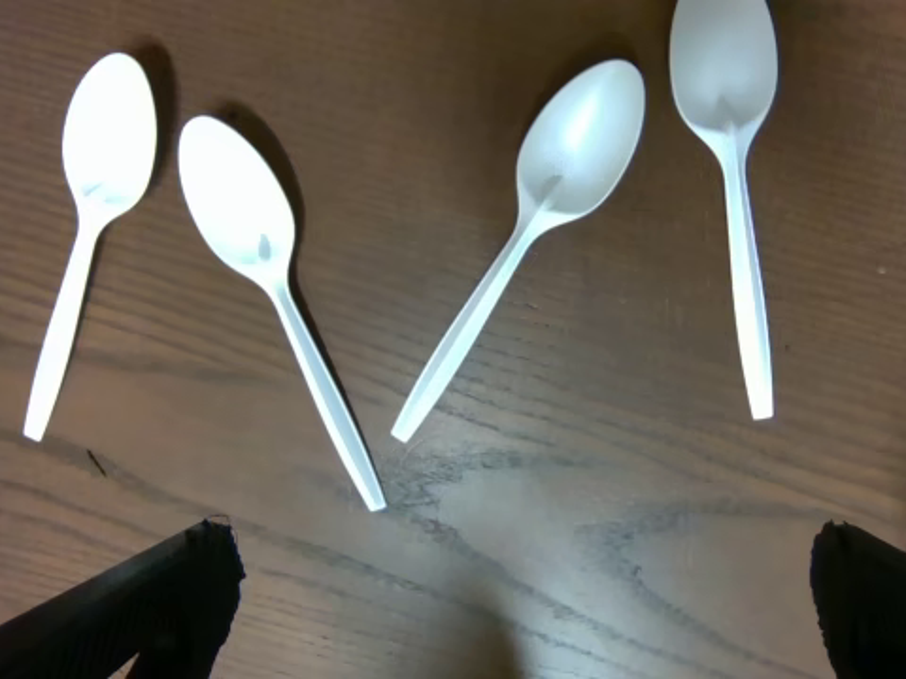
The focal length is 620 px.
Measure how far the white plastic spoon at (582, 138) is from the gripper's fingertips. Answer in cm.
16.6 cm
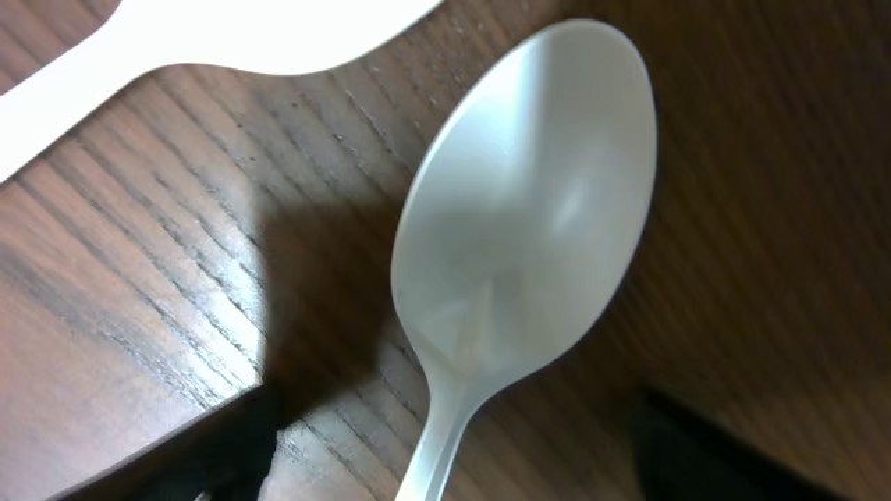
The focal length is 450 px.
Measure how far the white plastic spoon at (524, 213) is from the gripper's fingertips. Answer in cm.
4.6 cm
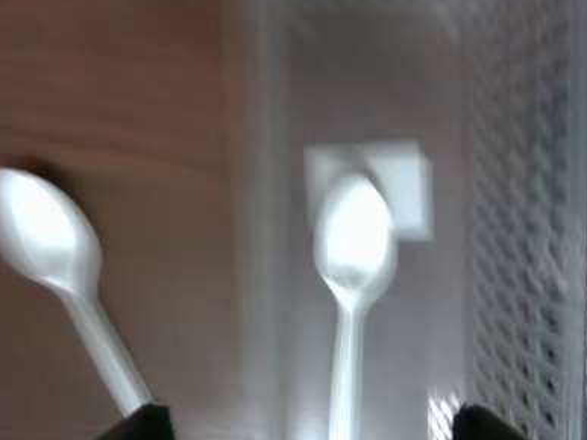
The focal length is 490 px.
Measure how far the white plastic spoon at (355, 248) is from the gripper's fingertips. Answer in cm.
18.2 cm
